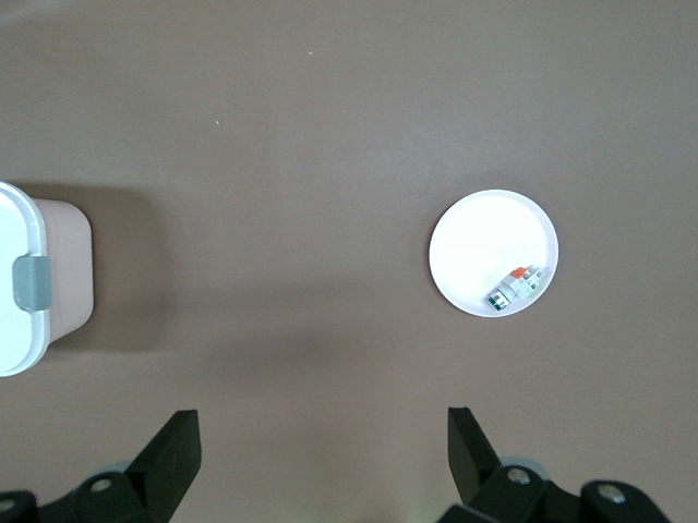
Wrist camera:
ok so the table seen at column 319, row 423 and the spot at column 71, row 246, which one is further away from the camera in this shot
the table seen at column 319, row 423
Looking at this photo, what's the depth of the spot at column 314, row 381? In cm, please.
65.6 centimeters
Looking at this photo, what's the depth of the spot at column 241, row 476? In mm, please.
679 millimeters
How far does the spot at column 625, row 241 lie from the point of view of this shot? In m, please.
0.614 meters
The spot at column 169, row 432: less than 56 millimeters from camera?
no
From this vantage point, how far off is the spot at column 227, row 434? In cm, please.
67.1 centimeters
